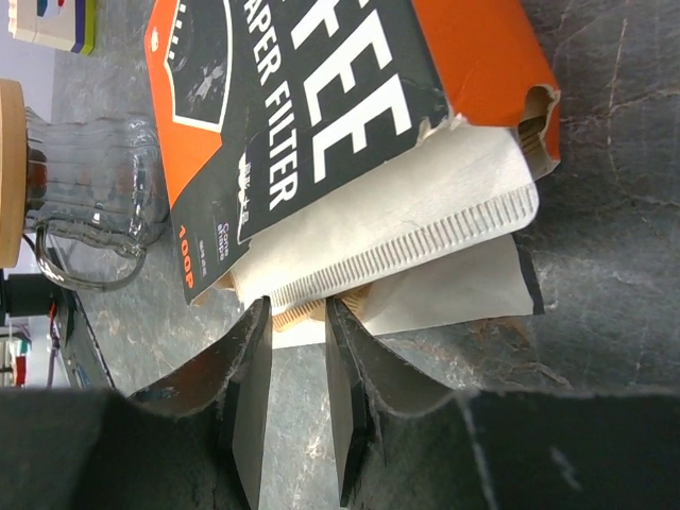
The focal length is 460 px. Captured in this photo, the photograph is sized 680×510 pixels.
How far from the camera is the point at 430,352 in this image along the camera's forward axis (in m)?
0.156

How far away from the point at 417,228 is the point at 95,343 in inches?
19.90

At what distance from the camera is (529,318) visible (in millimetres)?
131

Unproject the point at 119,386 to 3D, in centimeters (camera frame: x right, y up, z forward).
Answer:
(-21.4, -12.8, 42.8)

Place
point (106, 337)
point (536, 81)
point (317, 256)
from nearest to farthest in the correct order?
1. point (536, 81)
2. point (317, 256)
3. point (106, 337)

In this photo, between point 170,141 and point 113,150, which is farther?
point 113,150

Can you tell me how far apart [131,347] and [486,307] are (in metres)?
0.353

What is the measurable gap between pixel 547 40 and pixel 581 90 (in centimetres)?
1.8

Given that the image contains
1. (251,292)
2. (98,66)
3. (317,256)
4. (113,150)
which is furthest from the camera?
(98,66)

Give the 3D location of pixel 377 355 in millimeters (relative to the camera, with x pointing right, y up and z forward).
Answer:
(8, -21, 96)

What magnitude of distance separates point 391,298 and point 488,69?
0.082 metres

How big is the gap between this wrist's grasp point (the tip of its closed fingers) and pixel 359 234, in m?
0.040

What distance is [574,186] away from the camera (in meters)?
0.122

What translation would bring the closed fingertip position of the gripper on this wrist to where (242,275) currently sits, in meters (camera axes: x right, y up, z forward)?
(-0.021, 0.010, 0.011)

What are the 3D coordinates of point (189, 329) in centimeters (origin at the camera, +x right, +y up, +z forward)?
(-10.1, -5.0, 30.1)

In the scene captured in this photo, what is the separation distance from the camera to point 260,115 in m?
0.132

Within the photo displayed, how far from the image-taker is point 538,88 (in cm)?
10.2

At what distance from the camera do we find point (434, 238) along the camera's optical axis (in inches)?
4.22

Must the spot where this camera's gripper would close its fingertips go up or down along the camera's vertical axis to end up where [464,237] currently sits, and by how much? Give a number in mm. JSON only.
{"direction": "up", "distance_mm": 21}

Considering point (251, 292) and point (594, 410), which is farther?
point (251, 292)

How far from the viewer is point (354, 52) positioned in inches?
4.17

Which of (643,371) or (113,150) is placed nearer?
(643,371)

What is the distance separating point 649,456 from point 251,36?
13.9 cm

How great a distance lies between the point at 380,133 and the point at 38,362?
0.943 metres

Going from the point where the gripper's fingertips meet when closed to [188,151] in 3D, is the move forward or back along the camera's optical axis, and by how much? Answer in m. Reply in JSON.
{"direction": "forward", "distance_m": 0.019}

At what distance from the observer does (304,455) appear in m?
0.206

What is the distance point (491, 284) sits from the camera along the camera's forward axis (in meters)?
0.136
